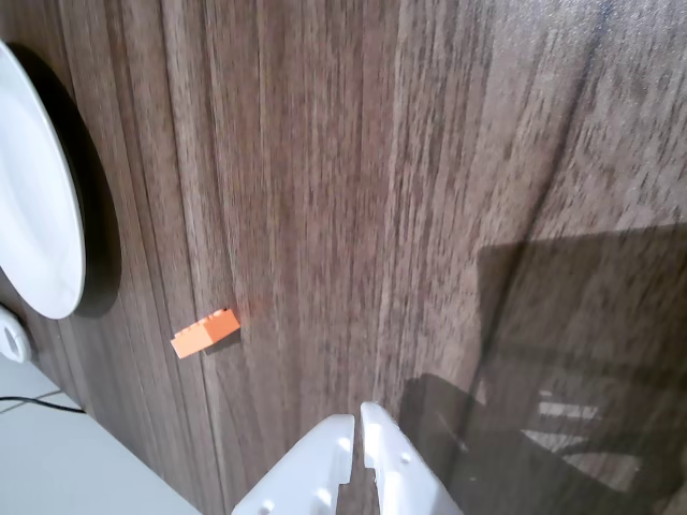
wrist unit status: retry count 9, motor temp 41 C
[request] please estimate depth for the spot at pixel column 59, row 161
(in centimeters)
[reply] Roughly 18.7 cm from the viewpoint.
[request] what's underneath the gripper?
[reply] a brown wood-grain surface
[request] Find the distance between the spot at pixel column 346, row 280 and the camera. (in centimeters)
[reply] Its depth is about 13.3 cm.
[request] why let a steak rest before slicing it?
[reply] Resting helps it hold on to more of its juices when you cut it.
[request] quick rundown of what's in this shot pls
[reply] A pale two-finger gripper over a brown wood-grain surface with a small orange toy brick, a white dish at the left edge, and shadows on the right.
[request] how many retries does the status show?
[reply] 9 retries
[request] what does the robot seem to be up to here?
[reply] It looks like it's getting ready to pick up the small orange brick, though it isn't holding anything yet.
